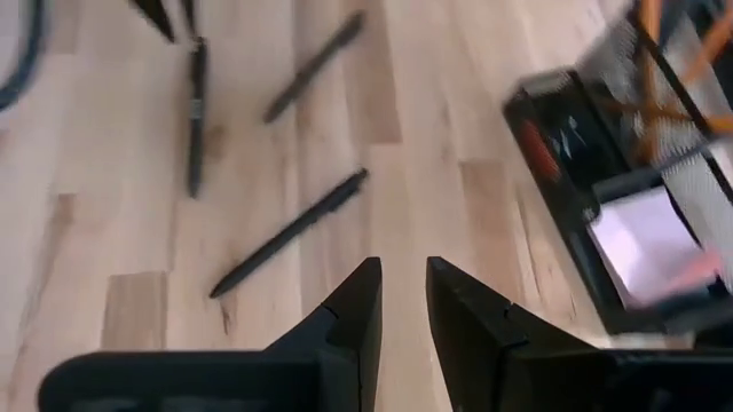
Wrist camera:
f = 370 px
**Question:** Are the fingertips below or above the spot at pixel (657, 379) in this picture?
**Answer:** The fingertips appear above the spot at pixel (657, 379) in the picture.

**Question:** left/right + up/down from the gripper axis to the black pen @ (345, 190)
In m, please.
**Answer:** The gripper should go 0.033 metres to the left and 0.033 metres down.

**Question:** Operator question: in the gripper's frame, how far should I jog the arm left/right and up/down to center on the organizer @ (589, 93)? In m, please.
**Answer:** The sideways and vertical offset from the gripper's axis to the organizer @ (589, 93) is 0.160 metres to the right and 0.037 metres up.

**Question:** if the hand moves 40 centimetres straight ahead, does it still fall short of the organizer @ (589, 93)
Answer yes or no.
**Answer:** no

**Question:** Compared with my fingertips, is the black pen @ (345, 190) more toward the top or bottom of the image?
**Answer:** The black pen @ (345, 190) is closer to the top edge than the fingertips.

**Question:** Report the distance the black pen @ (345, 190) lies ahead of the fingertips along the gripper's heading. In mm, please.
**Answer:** Roughly 177 millimetres.

